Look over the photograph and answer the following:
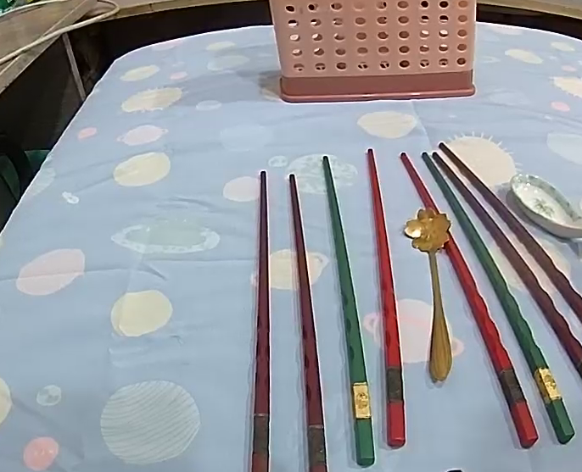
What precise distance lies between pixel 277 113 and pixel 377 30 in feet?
0.383

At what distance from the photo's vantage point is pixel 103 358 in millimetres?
256

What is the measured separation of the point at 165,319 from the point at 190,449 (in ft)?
0.271

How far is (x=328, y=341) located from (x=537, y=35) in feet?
1.996

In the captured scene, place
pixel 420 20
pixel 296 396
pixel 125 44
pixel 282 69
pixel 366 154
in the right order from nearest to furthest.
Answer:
pixel 296 396, pixel 366 154, pixel 420 20, pixel 282 69, pixel 125 44

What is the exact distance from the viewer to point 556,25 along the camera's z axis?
74.0 cm

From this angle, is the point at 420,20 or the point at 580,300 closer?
the point at 580,300

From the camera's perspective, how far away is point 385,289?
0.280 metres

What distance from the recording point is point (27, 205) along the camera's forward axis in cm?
37.8

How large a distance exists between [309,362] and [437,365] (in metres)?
0.062

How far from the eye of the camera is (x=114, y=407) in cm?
23.2

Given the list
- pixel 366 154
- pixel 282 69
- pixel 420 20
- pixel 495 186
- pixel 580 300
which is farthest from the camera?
pixel 282 69

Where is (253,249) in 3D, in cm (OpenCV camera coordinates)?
(-2.3, 0.8, 31.4)

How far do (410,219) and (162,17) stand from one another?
0.595 meters

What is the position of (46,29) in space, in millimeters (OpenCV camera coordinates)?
(-290, -272, 566)

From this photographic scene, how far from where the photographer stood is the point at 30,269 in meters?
0.316

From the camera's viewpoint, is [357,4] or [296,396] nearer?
[296,396]

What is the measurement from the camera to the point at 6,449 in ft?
0.698

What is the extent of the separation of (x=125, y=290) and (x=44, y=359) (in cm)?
6.4

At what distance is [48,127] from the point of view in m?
0.790

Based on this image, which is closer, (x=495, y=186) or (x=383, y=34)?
(x=495, y=186)

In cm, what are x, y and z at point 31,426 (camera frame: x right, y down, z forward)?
(-12.9, 9.3, 22.4)

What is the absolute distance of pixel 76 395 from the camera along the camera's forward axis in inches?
9.37
